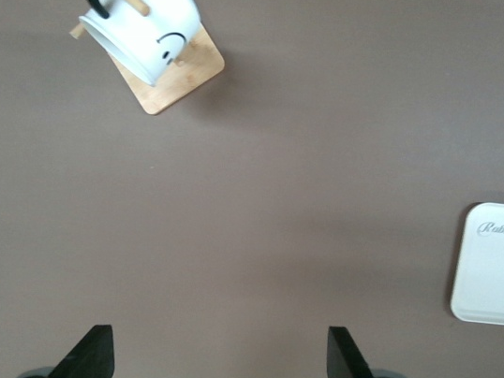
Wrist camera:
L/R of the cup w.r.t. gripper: Left.
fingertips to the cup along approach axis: 21 cm.
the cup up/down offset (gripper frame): Up 21 cm.
